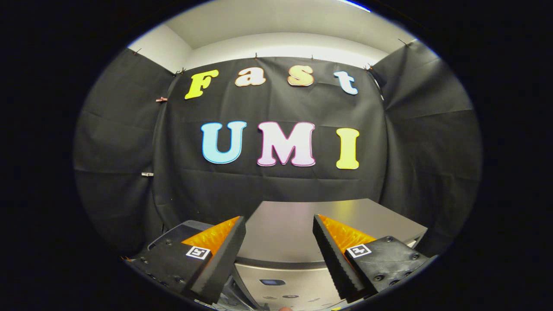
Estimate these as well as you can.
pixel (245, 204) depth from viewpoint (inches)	32.6
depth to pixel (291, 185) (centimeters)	83.3
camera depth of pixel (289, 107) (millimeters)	839
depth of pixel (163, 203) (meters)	0.787
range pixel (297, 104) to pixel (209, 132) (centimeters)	60.8
